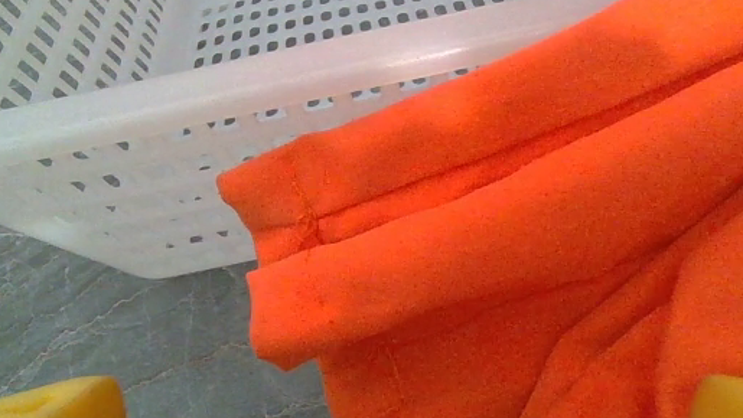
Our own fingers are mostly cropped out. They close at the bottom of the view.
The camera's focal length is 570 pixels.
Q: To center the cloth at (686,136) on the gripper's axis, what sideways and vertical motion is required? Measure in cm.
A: It's 4.7 centimeters right and 4.0 centimeters up.
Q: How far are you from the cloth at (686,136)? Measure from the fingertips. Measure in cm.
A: About 6.5 centimeters from the cloth at (686,136).
